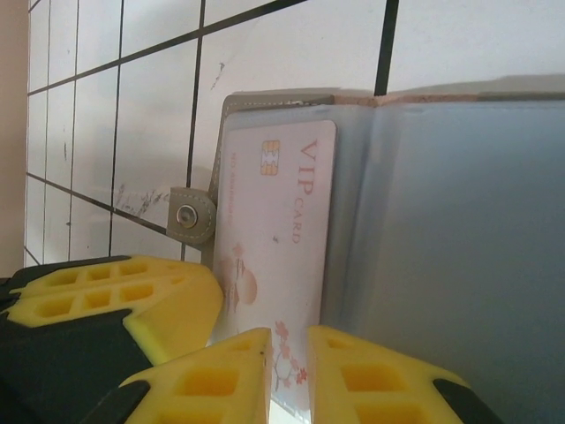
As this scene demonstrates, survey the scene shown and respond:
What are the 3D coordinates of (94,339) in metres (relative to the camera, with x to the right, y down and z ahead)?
(-0.053, 0.035, 0.097)

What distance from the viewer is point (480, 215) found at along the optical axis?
73 mm

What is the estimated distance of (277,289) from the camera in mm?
113

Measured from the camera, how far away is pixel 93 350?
97 millimetres

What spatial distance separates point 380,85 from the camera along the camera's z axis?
0.10 meters

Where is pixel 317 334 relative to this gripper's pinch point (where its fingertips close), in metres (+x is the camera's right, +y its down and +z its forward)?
(0.006, -0.006, -0.010)

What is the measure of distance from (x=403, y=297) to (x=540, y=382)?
30mm

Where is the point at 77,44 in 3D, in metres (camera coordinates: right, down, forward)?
(-0.176, -0.147, 0.297)

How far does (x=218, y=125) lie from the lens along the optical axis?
0.505ft

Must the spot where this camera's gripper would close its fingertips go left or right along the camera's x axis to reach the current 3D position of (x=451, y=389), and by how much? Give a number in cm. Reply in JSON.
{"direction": "right", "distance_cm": 2.7}

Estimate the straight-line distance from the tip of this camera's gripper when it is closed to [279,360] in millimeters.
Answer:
23

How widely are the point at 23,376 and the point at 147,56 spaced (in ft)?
0.57

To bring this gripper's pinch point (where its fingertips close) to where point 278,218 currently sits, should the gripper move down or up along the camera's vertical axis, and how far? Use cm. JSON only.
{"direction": "up", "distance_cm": 3.3}

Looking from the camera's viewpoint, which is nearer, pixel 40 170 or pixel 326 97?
pixel 326 97

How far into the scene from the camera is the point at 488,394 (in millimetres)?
73

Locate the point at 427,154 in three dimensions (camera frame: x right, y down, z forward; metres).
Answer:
(0.034, -0.014, 0.081)

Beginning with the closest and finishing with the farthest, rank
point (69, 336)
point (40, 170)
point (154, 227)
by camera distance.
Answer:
point (69, 336) → point (154, 227) → point (40, 170)

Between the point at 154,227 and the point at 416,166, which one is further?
the point at 154,227

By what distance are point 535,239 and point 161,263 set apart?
0.12 m

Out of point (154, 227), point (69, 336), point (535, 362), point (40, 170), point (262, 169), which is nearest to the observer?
point (535, 362)

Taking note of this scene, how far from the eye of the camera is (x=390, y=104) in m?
0.10

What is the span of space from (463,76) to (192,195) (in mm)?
104

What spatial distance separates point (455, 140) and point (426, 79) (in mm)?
23

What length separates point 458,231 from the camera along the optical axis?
76 mm

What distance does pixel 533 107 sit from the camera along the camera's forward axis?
73 millimetres
